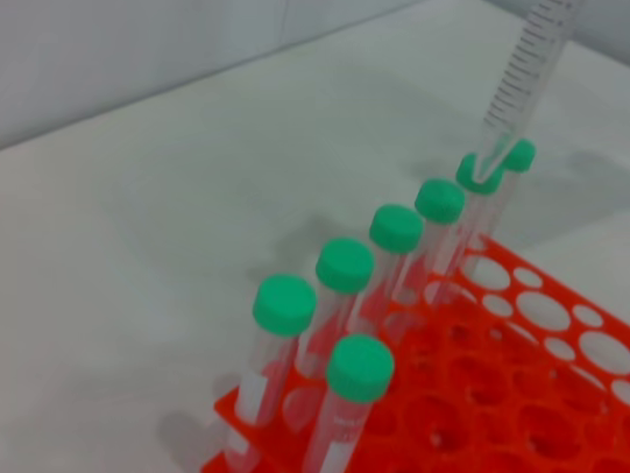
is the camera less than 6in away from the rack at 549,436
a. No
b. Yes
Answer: a
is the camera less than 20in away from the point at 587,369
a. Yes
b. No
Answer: a
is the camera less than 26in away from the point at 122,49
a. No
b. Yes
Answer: b
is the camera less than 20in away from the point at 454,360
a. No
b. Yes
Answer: b
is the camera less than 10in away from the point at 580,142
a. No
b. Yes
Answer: a
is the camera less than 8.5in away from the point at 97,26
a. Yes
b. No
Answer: b
